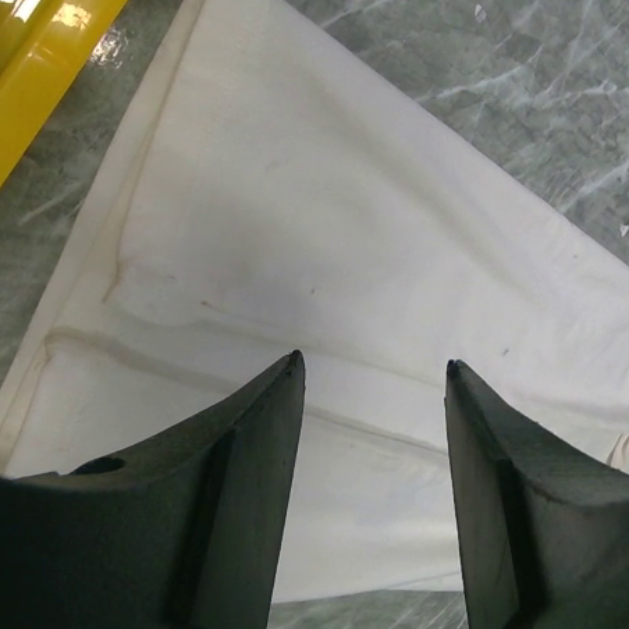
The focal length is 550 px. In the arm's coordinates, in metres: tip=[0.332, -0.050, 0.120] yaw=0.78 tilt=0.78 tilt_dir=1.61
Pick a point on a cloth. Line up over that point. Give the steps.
Cloth: at (281, 205)
Going straight down, the gripper lands at: (247, 276)
Gap right in the picture ≈ 0.017 m
Gap up in the picture ≈ 0.030 m
Picture right, in the arm's axes = (cos(yaw), sin(yaw)) = (cos(0.78), sin(0.78)) = (0.711, 0.703)
Picture up, in the arm's axes = (-sin(yaw), cos(yaw)) = (-0.703, 0.711)
Move = gap right × picture right + gap up × picture up = 0.017 × (0.711, 0.703) + 0.030 × (-0.703, 0.711) = (-0.009, 0.033) m
Goal = tip + move = (0.332, -0.050) + (-0.009, 0.033) = (0.323, -0.017) m
Distance to move = √((-0.009)² + 0.033²) = 0.034 m
Lined up to begin with (within 0.02 m)? 0.034 ≥ 0.02, so no
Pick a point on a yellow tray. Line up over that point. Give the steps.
Yellow tray: at (0, 38)
Going straight down, the gripper lands at: (247, 276)
Gap right in the picture ≈ -0.072 m
Gap up in the picture ≈ 0.088 m
Picture right, in the arm's axes = (cos(yaw), sin(yaw)) = (cos(0.78), sin(0.78)) = (0.711, 0.703)
Picture up, in the arm's axes = (-sin(yaw), cos(yaw)) = (-0.703, 0.711)
Move = gap right × picture right + gap up × picture up = -0.072 × (0.711, 0.703) + 0.088 × (-0.703, 0.711) = (-0.113, 0.012) m
Goal = tip + move = (0.332, -0.050) + (-0.113, 0.012) = (0.219, -0.038) m
Distance to move = √((-0.113)² + 0.012²) = 0.114 m
Lined up to begin with (within 0.02 m)? 0.114 ≥ 0.02, so no
